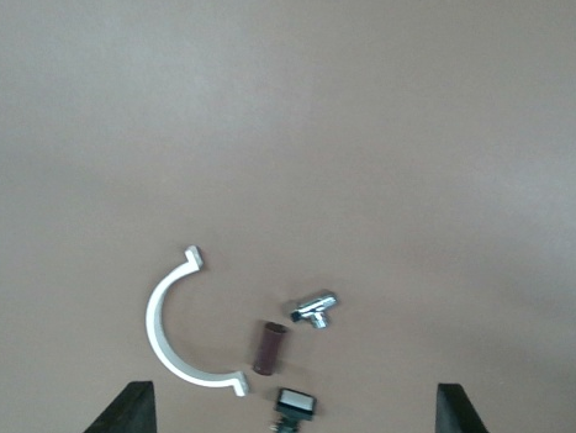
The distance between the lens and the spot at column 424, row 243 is 0.581 m.
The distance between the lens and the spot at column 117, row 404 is 0.137 m.
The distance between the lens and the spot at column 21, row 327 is 0.653 m.
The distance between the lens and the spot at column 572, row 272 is 0.565 m.
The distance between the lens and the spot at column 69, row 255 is 0.634 m.
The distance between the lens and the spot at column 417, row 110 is 0.564 m.
